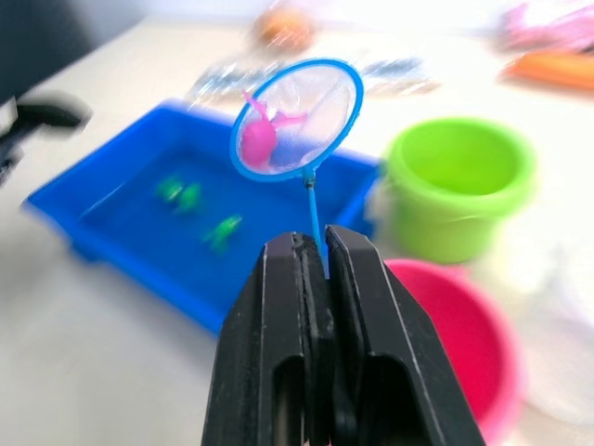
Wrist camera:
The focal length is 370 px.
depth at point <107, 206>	42.5 centimetres
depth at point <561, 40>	56.0 centimetres
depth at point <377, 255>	7.4 centimetres
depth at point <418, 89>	54.4 centimetres
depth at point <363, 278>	6.8 centimetres
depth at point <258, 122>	19.9 centimetres
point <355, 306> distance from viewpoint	6.4 centimetres
